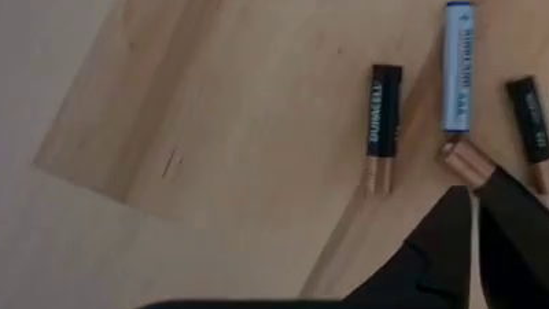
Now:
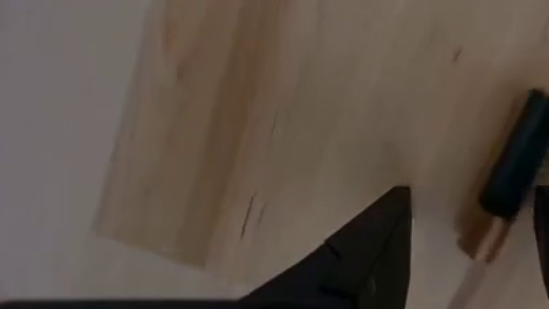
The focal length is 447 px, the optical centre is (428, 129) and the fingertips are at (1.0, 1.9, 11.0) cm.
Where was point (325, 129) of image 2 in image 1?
[240, 96]
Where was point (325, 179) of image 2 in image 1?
[236, 134]
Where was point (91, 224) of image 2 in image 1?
[31, 160]
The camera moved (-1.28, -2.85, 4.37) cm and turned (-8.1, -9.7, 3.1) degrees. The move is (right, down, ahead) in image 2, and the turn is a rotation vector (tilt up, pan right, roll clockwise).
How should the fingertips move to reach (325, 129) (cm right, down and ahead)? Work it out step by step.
Same point in image 1: (240, 96)
Lens distortion: small
Without the rotation = (240, 96) rotated by (8.1, 9.7, -3.1) degrees = (318, 43)
Parallax in y = 43 - 129 = -86 px
Pixels from centre = 43 - 129 = -86 px
Depth = (focal length * move down - pixels from centre * move ahead) / parallax = (447 * (-2.85) - (-86) * 4.37) / (-86) = (-1273.95 - (-375.82)) / (-86) = -898.13 / (-86) = 10.4 cm
Right of the camera = (x - centre x) * depth / focal length = (325 - 428) * 10.4 / 447 = -2.4 cm
Down from the camera = (y - centre y) * depth / focal length = (129 - 129) * 10.4 / 447 = 0.0 cm
From the fingertips = (right, down, depth) - fingertips = (-2.4, 0.0, 10.4) - (1.0, 1.9, 11.0) = (-3.4, -1.9, -0.6) cm
Between the fingers? no
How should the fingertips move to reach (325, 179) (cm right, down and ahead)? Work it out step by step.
Same point in image 1: (236, 134)
Lens distortion: small
Without the rotation = (236, 134) rotated by (8.1, 9.7, -3.1) degrees = (318, 80)
Parallax in y = 80 - 179 = -99 px
Pixels from centre = 80 - 129 = -49 px
Depth = (focal length * move down - pixels from centre * move ahead) / parallax = (447 * (-2.85) - (-49) * 4.37) / (-99) = (-1273.95 - (-214.13)) / (-99) = -1059.82 / (-99) = 10.7 cm
Right of the camera = (x - centre x) * depth / focal length = (325 - 428) * 10.7 / 447 = -2.5 cm
Down from the camera = (y - centre y) * depth / focal length = (179 - 129) * 10.7 / 447 = 1.2 cm
From the fingertips = (right, down, depth) - fingertips = (-2.5, 1.2, 10.7) - (1.0, 1.9, 11.0) = (-3.5, -0.7, -0.3) cm
Between the fingers? maybe
